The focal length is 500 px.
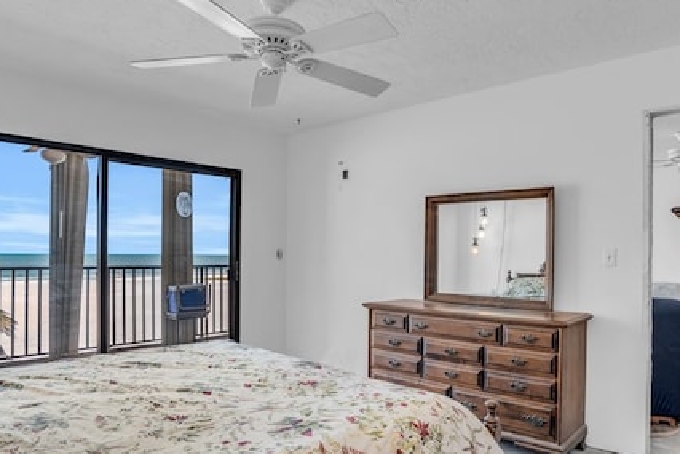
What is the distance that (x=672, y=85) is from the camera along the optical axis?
9.43ft

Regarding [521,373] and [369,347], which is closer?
[521,373]

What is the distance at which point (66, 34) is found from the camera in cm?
310

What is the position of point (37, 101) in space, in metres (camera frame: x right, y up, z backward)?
(-2.18, 0.90, -3.95)

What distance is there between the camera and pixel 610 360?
3.01 m

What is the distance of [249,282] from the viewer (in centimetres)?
514

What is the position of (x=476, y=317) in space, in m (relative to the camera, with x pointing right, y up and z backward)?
(0.88, -0.58, -3.10)

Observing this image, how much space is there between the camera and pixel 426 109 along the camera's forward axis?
421 cm

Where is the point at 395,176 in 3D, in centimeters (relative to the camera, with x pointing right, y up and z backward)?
(50, 44, -443)

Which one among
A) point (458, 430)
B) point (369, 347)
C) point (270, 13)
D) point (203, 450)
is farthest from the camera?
point (369, 347)

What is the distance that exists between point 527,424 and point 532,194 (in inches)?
60.8

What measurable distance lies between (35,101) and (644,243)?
4322 mm

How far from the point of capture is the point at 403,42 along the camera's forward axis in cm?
300

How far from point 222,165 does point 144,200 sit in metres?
0.78

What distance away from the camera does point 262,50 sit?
2.44 meters

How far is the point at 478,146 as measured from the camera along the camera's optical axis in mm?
3842

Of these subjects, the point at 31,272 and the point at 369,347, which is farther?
the point at 31,272

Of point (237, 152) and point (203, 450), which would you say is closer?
point (203, 450)

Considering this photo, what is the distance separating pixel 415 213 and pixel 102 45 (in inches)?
98.6

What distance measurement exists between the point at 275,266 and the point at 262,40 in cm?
326

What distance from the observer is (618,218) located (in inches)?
120

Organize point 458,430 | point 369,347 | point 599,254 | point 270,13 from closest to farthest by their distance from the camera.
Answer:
point 458,430
point 270,13
point 599,254
point 369,347

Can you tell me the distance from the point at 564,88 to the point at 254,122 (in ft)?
9.53
